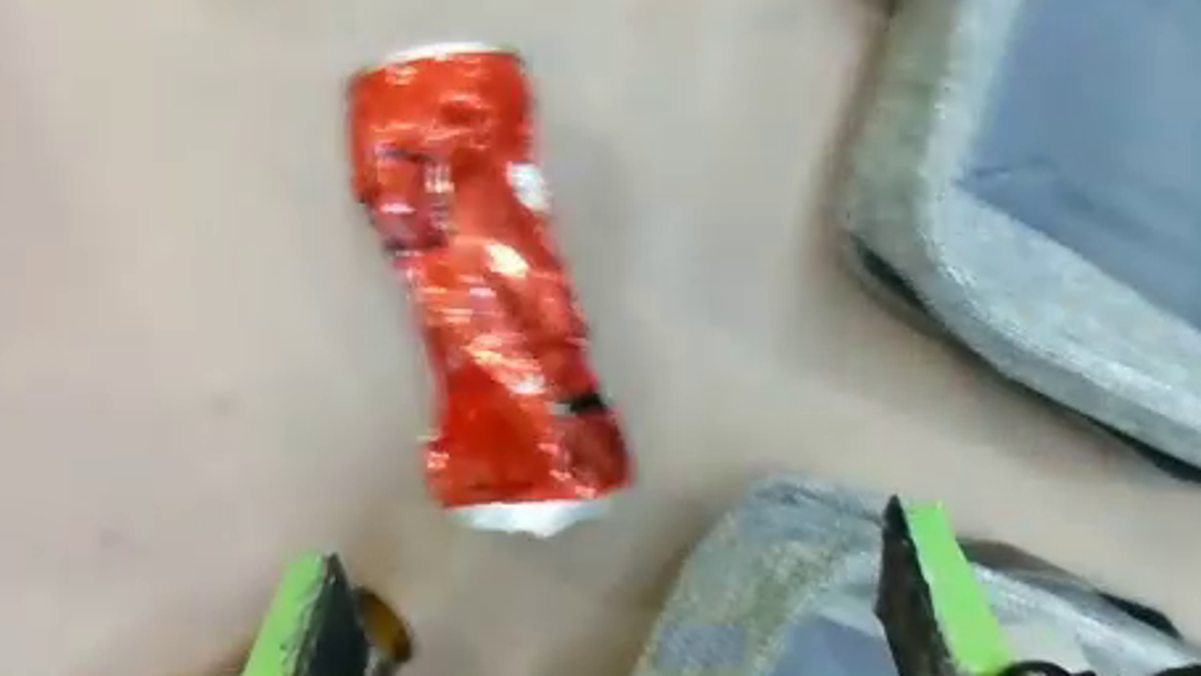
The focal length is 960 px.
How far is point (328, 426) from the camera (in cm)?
28.3
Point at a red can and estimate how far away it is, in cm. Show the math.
Position in the image: (526, 452)
Opposite edges: (417, 50), (546, 533)
Apparent size = √((546 - 417)² + (533 - 50)²) = 500 px
Physical size ≈ 12.6 cm
Depth = focal length · physical size / apparent size = 960 · 12.6 / 500 = 24.2 cm
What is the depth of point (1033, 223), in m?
0.28
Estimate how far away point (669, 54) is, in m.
0.28
